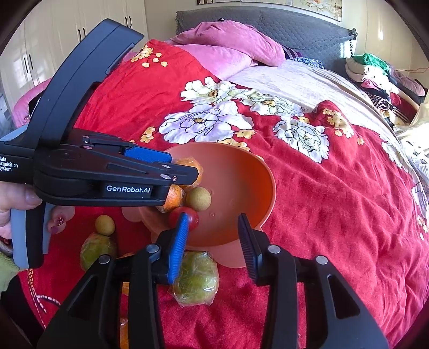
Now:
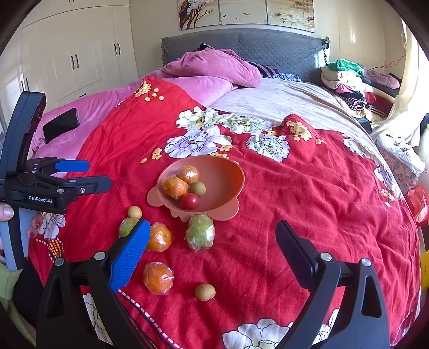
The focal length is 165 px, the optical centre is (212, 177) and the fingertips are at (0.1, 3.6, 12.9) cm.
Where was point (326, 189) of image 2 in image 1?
[376, 215]
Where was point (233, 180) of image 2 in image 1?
[256, 190]
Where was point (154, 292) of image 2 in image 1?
out of view
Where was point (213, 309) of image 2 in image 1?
out of view
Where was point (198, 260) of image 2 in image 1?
[188, 319]
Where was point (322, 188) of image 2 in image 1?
[372, 214]
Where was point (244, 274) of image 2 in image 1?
[254, 347]
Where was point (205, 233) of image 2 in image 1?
[202, 291]
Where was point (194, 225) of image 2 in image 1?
[184, 276]
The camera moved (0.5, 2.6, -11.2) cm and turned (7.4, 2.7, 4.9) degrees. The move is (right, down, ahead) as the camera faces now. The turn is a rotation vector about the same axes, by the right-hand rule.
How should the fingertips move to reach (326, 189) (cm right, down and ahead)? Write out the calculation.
In image 1: (376, 215)
Lens distortion: too large to triangulate
Depth by eye ≈ 24.1 cm
Right of the camera ≈ 20.4 cm
Down from the camera ≈ 2.2 cm
Offset = (right, down, depth) - fingertips = (20.4, 2.2, 24.1) - (0.1, 3.6, 12.9) = (20.3, -1.4, 11.2) cm
Would closing now pinch that exact spot? no
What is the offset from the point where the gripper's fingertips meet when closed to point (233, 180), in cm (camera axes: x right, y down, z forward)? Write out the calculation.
In image 1: (256, 190)
Lens distortion: small
With the camera's turn undone = (256, 190) rotated by (-7.4, -2.7, -4.9) degrees = (250, 208)
Disparity in y = 208 - 180 = 28 px
Pixels from centre = 208 - 177 = 31 px
Depth = (focal length * move down - pixels from centre * move ahead) / disparity = (165 * 2.6 - 31 * (-11.2)) / 28 = (429 - (-347.2)) / 28 = 776.2 / 28 = 27.7 cm
Right of the camera = (x - centre x) * depth / focal length = (233 - 212) * 27.7 / 165 = 3.5 cm
Down from the camera = (y - centre y) * depth / focal length = (180 - 177) * 27.7 / 165 = 0.5 cm
Offset = (right, down, depth) - fingertips = (3.5, 0.5, 27.7) - (0.1, 3.6, 12.9) = (3.4, -3.1, 14.8) cm
Would closing now pinch that exact spot? no
